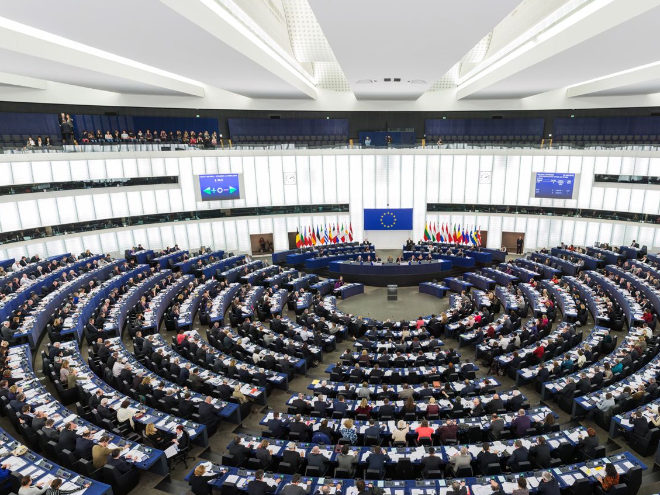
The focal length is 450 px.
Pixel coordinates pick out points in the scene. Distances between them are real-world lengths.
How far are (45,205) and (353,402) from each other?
26.3 m

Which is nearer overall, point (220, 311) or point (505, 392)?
point (505, 392)

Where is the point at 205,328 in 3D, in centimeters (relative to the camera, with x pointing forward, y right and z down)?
(2167, -545, 371)

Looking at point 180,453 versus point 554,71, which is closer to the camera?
point 180,453

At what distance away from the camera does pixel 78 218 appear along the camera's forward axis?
3228 centimetres

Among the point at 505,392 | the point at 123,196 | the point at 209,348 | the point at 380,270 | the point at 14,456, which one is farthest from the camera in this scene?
the point at 123,196

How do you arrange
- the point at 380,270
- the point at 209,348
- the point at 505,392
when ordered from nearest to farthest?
the point at 505,392 → the point at 209,348 → the point at 380,270

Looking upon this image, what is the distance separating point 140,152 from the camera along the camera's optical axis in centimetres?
3351

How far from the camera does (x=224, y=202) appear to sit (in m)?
35.8

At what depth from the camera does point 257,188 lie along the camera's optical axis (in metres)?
35.8

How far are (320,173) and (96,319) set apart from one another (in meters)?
20.3

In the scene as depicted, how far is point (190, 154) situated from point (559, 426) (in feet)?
99.3

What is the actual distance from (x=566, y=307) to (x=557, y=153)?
1688 centimetres

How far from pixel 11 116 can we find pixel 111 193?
303 inches

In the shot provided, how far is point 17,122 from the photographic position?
110 ft

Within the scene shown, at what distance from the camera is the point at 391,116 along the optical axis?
3864 cm

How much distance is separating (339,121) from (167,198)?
15.1 meters

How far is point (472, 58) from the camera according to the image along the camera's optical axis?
2595cm

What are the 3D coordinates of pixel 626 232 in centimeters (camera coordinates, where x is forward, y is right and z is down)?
(2995, 2150, -110)

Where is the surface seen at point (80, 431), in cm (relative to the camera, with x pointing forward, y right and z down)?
(1201, -590, 447)

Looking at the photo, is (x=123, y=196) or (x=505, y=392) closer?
(x=505, y=392)

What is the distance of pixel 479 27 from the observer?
14.4m

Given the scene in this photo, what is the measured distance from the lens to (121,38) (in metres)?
16.8
